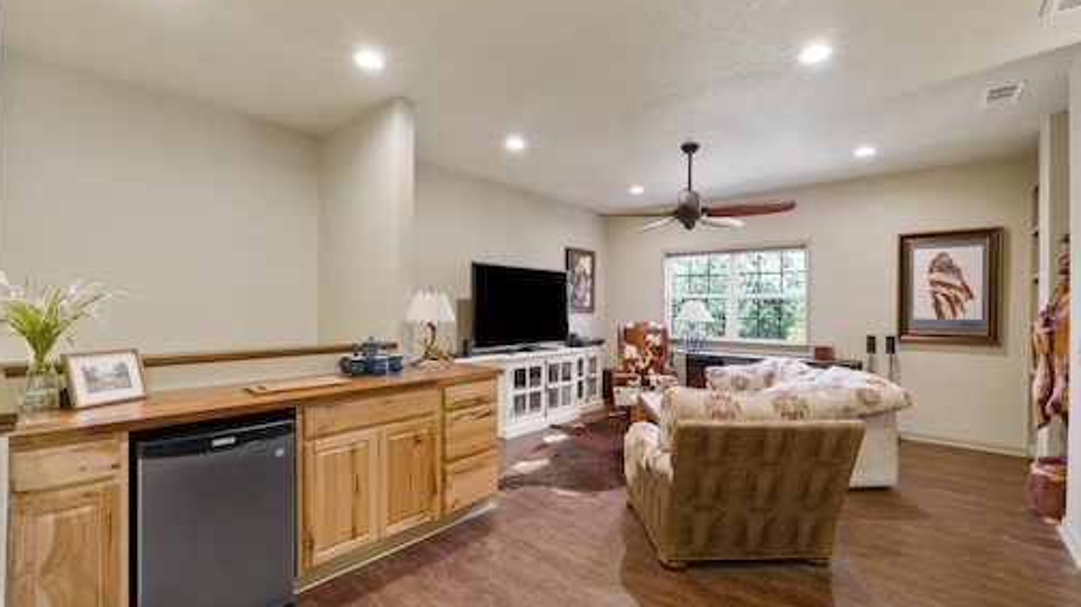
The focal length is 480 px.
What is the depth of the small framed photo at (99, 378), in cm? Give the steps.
Opposite edges: (66, 382), (144, 368)
Actual span ≈ 33.5 cm
Apparent span = √((144 - 66)² + (382 - 368)²) = 79 px
Depth = focal length × actual span / apparent span = 480 × 33.5 / 79 = 203.5 cm
